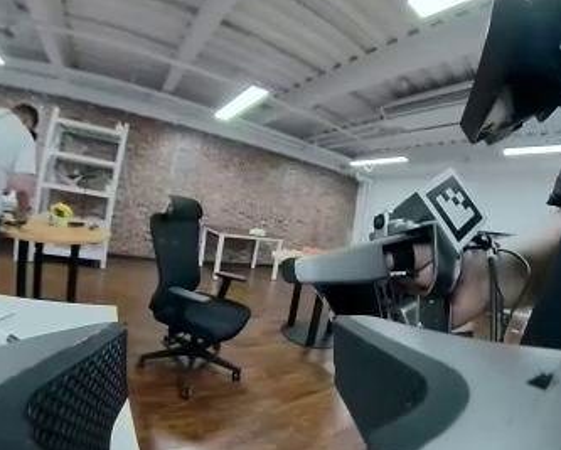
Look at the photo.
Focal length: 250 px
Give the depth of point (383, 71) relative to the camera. 2.34 m
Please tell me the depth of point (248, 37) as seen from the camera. 2.31 m
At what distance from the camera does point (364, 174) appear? 6.21 m
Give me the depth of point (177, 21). 2.02 m
